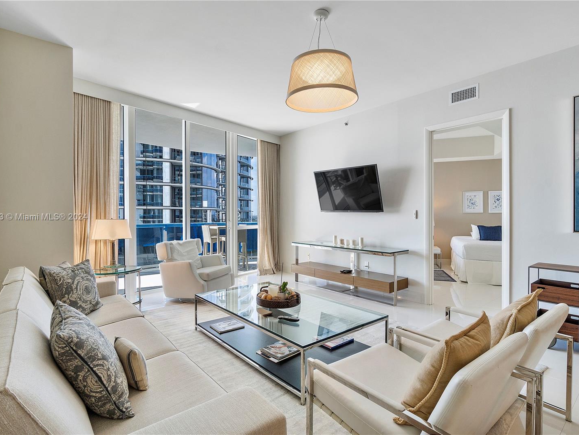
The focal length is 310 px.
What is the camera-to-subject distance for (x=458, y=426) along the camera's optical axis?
1043 mm

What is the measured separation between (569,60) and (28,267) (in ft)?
17.8

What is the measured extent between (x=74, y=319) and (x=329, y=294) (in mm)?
3846

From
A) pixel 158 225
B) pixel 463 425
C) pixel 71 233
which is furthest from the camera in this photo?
pixel 158 225

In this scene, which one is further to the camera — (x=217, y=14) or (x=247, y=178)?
(x=247, y=178)

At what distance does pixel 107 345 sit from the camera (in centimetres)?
130

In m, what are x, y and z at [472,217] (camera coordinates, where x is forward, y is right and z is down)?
(7.74, 4.46, 0.00)

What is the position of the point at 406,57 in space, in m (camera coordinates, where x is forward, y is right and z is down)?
(3.23, 1.20, -1.63)

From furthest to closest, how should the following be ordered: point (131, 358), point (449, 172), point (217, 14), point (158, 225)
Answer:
point (449, 172) → point (158, 225) → point (217, 14) → point (131, 358)

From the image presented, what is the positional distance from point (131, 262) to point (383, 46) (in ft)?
13.3

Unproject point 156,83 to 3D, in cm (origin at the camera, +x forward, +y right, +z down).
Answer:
(381, -164, -164)

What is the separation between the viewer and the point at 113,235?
354cm

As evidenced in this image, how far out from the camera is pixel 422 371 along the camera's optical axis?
1161 mm

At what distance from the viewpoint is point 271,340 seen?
9.05 ft

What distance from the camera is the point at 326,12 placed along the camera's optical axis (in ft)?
8.13

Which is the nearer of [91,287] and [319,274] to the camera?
[91,287]

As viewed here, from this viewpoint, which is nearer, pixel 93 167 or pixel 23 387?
pixel 23 387

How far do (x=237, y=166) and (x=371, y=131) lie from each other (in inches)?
96.7

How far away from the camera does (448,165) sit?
26.4ft

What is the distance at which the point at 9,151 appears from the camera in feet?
8.68

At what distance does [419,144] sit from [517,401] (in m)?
3.45

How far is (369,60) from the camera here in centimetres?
327

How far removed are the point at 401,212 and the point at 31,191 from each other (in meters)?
4.31
